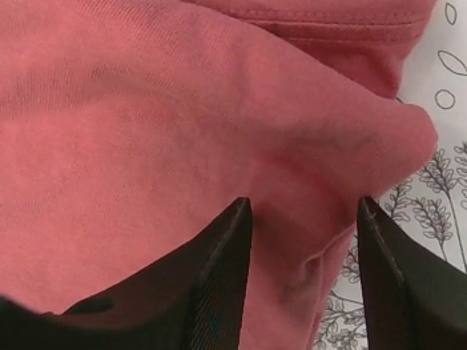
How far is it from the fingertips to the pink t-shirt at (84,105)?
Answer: 2.6 inches
